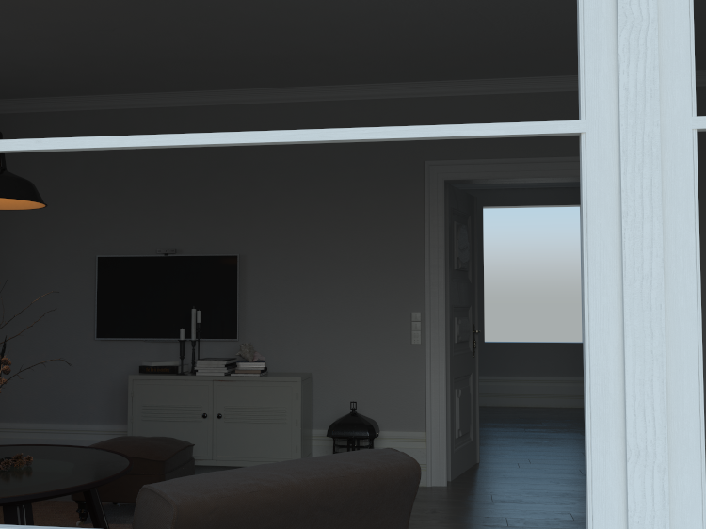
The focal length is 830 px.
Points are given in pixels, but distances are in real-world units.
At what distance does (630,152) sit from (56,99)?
5.63 meters

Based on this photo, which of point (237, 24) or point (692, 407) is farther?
point (237, 24)

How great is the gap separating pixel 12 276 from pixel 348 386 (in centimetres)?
263

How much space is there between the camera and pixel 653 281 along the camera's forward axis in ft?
3.81

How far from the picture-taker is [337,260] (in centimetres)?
581

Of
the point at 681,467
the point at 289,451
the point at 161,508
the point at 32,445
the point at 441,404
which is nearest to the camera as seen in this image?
the point at 681,467

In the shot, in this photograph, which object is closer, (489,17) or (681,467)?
(681,467)

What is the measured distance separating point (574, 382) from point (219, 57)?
6609mm

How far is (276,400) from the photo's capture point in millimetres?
5287

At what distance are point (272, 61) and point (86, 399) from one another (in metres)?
2.77

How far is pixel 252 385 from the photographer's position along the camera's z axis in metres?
5.31

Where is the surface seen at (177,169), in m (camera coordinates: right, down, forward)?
(-1.27, -0.68, 5.99)

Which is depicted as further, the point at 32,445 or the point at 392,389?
the point at 392,389

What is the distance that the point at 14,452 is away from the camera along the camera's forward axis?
4.07 meters

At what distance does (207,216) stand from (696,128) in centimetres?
501

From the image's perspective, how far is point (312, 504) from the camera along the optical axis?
2081mm

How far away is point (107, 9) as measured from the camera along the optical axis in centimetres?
428

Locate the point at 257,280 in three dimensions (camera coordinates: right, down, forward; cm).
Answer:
(-67, 12, 587)

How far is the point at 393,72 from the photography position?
5496mm

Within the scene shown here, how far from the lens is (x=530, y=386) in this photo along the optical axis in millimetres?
10119

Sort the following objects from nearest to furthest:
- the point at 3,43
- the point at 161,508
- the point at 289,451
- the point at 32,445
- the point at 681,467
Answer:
the point at 681,467
the point at 161,508
the point at 32,445
the point at 3,43
the point at 289,451

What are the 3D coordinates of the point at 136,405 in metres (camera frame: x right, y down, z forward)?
(-1.41, 0.92, 5.40)

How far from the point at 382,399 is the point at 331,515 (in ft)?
11.8
